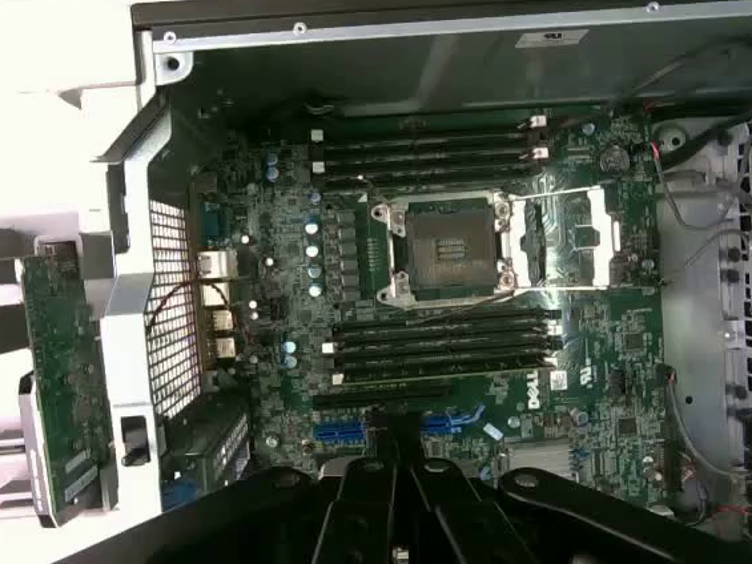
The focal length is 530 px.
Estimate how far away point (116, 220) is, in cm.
21.7
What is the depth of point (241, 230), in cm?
34.8
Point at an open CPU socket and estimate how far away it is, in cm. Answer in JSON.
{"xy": [446, 249], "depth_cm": 35.0}
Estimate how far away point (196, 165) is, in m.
0.277
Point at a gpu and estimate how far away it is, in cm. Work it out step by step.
Location: (67, 387)
Endpoints: (57, 244), (78, 512)
Apparent size = √((78 − 57)² + (512 − 244)²) = 269 px
Actual size ≈ 16.3 cm
Distance = focal length × actual size / apparent size = 530 × 16.3 / 269 = 32.1 cm
